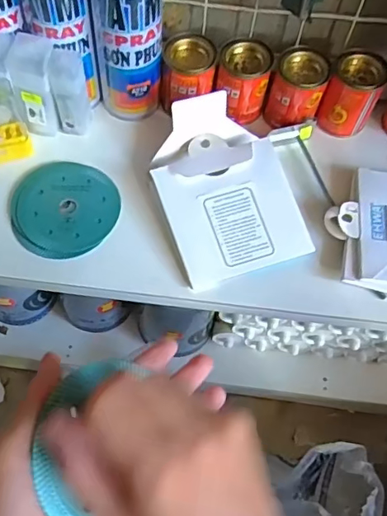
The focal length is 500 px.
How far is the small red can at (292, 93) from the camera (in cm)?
52.2
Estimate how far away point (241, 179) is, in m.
0.454
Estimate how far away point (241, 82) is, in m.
0.502
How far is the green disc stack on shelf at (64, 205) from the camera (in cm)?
50.7
